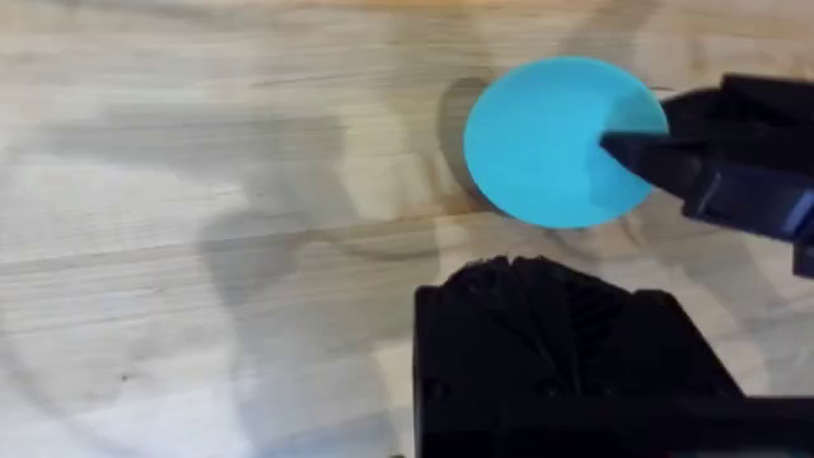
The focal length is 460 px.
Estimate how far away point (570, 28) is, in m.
0.359
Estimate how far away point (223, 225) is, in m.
0.284
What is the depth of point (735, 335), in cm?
46.8
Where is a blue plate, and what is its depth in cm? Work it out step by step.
Pixel: (543, 171)
Edges: (539, 224), (586, 59)
Size in pixels = sqrt((586 - 539)**2 + (224 - 59)**2) = 172 px
Real size ~ 10.0 cm
Distance from the camera = focal length * real size / size in pixels = 460 * 10.0 / 172 = 26.7 cm
